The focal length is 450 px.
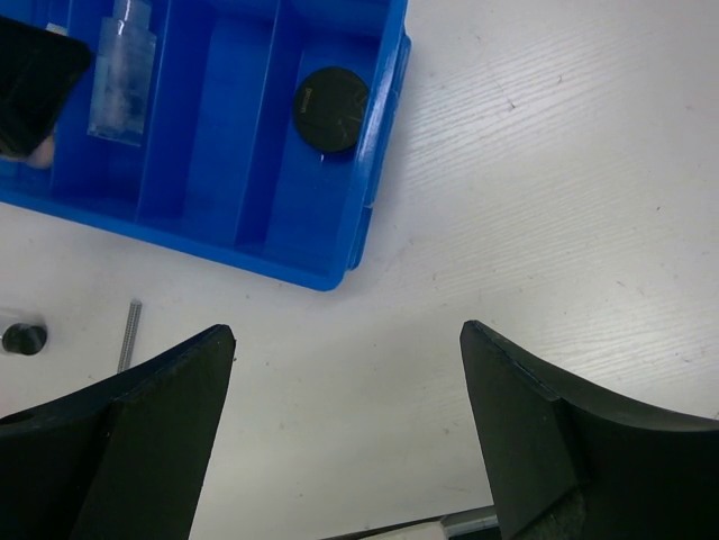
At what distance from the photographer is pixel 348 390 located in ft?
1.284

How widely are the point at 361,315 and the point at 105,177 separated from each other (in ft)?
0.875

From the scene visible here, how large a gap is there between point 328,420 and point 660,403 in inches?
10.66

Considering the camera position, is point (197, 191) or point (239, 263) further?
point (197, 191)

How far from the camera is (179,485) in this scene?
0.105 meters

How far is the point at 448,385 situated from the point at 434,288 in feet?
0.273

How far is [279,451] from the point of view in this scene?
41.2 centimetres

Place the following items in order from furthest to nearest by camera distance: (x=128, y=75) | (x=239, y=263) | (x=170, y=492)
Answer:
1. (x=128, y=75)
2. (x=239, y=263)
3. (x=170, y=492)

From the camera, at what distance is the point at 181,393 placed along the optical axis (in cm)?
10.7

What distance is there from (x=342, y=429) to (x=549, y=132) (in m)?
0.301

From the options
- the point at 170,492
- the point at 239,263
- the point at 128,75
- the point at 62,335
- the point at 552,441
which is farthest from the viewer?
the point at 62,335

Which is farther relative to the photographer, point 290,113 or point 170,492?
point 290,113

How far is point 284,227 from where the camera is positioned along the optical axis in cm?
38.0

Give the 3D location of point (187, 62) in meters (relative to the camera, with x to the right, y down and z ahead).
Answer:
(-0.138, -0.166, 0.347)

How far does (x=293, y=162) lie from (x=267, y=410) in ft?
0.733

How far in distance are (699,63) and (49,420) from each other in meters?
0.414

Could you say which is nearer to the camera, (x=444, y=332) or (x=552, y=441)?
(x=552, y=441)

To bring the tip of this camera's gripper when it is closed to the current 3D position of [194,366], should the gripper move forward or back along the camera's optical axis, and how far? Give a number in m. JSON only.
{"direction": "back", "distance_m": 0.034}

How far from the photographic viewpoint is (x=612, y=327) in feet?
1.129

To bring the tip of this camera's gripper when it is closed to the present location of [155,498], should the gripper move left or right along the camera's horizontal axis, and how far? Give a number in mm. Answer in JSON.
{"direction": "left", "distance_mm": 39}

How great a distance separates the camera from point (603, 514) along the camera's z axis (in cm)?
6.5

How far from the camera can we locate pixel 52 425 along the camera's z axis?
0.067 m

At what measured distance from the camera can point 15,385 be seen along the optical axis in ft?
1.513

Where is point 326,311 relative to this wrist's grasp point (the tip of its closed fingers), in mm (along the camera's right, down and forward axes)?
(-25, 14, 237)

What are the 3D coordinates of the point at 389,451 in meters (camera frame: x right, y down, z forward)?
(0.024, 0.158, 0.392)

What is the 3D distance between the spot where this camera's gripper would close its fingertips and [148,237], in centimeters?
22.6

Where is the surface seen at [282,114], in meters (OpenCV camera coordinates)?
(-0.063, -0.126, 0.352)
